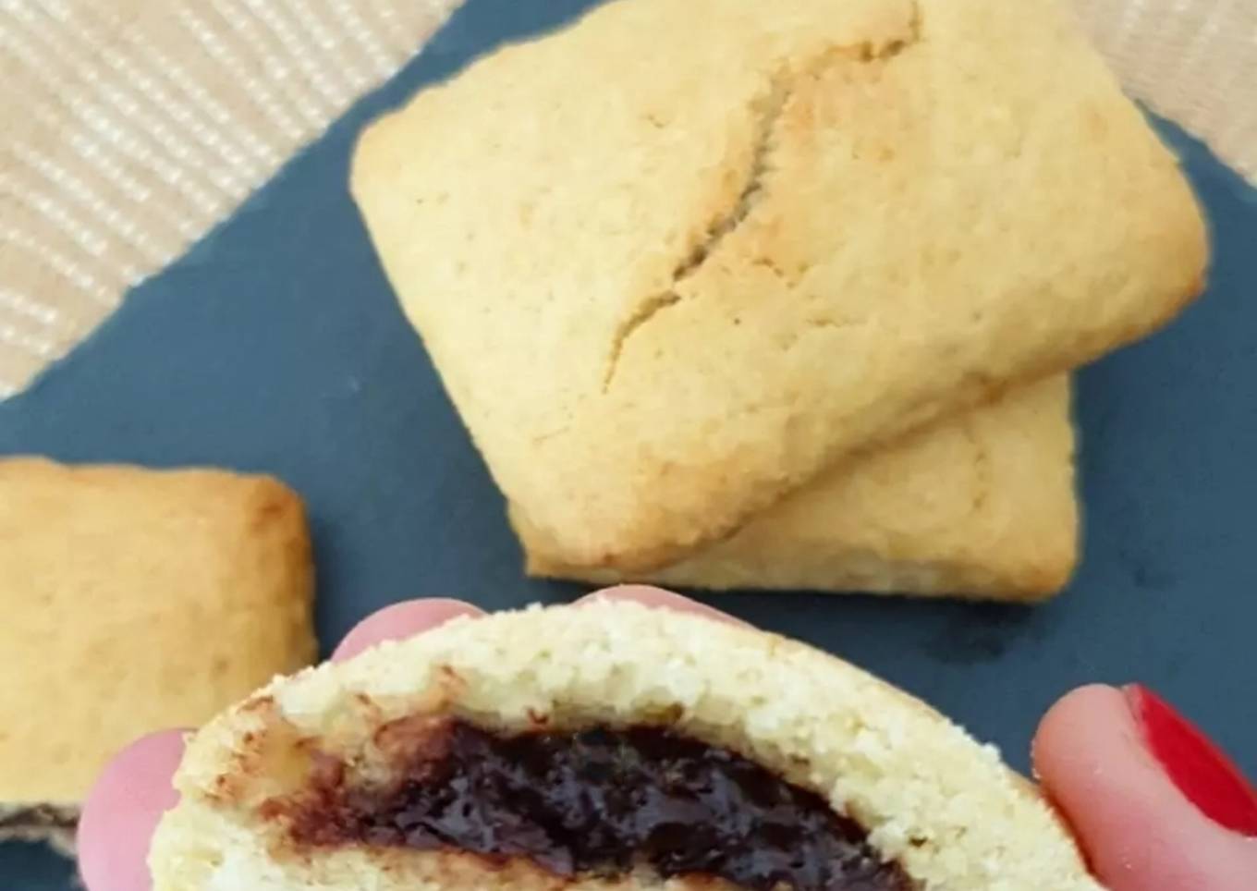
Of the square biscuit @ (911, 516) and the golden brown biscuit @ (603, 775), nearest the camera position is the golden brown biscuit.
